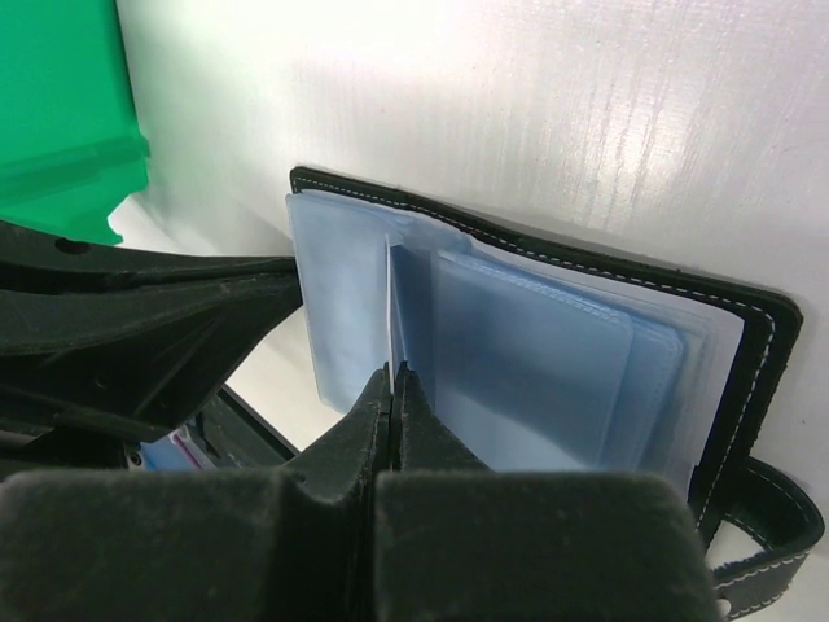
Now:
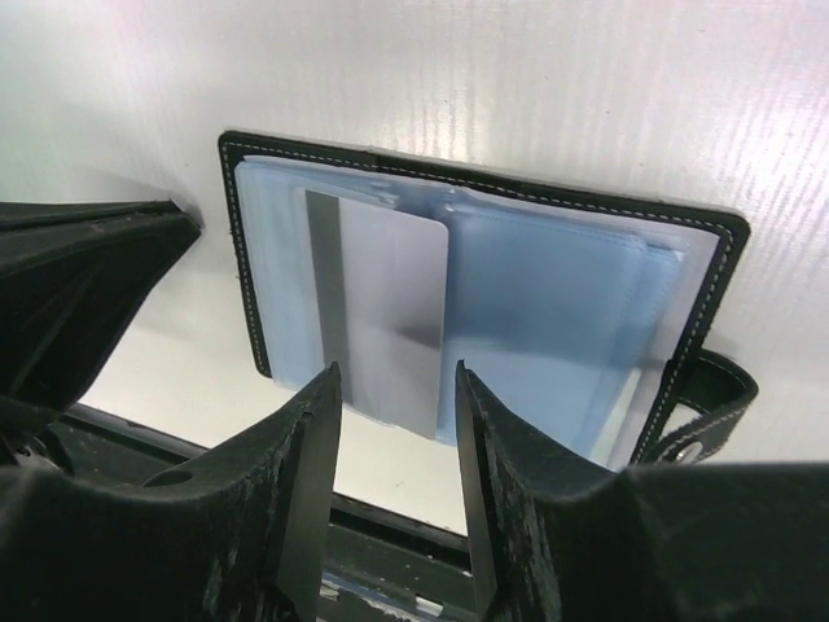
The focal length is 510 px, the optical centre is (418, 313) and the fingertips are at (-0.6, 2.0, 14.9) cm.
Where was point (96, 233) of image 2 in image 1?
[222, 294]
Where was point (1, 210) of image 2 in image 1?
[155, 262]
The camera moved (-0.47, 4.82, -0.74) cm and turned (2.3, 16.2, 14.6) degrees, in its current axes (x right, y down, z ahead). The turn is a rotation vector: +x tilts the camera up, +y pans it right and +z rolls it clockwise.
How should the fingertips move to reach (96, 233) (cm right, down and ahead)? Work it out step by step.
Same point in image 1: (222, 294)
Lens distortion: small
With the camera's turn undone = (222, 294) rotated by (-2.3, -16.2, -14.6) degrees = (37, 392)
Parallax in y = 392 − 233 = 159 px
Pixels from centre = 392 − 313 = 79 px
Depth = (focal length × move down − pixels from centre × move ahead) ÷ parallax = (510 × 4.82 − 79 × (-0.74)) ÷ 159 = (2458.2 − (-58.46)) ÷ 159 = 2516.66 ÷ 159 = 15.8 cm
Right of the camera = (x − centre x) × depth ÷ focal length = (96 − 418) × 15.8 ÷ 510 = -10.0 cm
Down from the camera = (y − centre y) × depth ÷ focal length = (233 − 313) × 15.8 ÷ 510 = -2.5 cm
From the fingertips = (right, down, depth) − fingertips = (-10.0, -2.5, 15.8) − (-0.6, 2.0, 14.9) = (-9.4, -4.5, 0.9) cm
Between the fingers? no
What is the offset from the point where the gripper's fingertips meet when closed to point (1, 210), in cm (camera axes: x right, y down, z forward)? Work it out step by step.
Same point in image 1: (155, 262)
Lens distortion: small
With the camera's turn undone = (155, 262) rotated by (-2.3, -16.2, -14.6) degrees = (-67, 378)
Parallax in y = 378 − 210 = 168 px
Pixels from centre = 378 − 313 = 65 px
Depth = (focal length × move down − pixels from centre × move ahead) ÷ parallax = (510 × 4.82 − 65 × (-0.74)) ÷ 168 = (2458.2 − (-48.1)) ÷ 168 = 2506.3 ÷ 168 = 14.9 cm
Right of the camera = (x − centre x) × depth ÷ focal length = (1 − 418) × 14.9 ÷ 510 = -12.2 cm
Down from the camera = (y − centre y) × depth ÷ focal length = (210 − 313) × 14.9 ÷ 510 = -3.0 cm
From the fingertips = (right, down, depth) − fingertips = (-12.2, -3.0, 14.9) − (-0.6, 2.0, 14.9) = (-11.6, -5.0, 0.0) cm
Between the fingers? no
